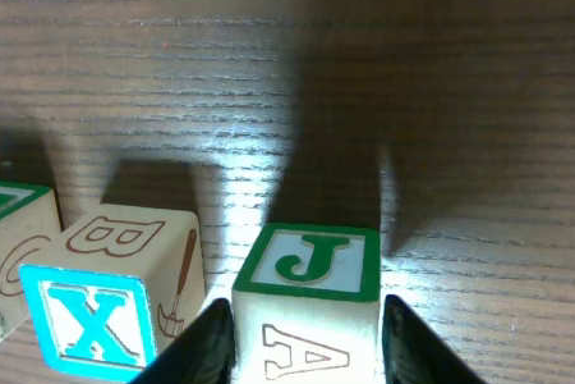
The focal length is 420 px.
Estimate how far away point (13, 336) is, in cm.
14.0
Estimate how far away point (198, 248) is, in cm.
11.2
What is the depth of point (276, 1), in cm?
8.8
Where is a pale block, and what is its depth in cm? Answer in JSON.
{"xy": [308, 279], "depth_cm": 8.7}
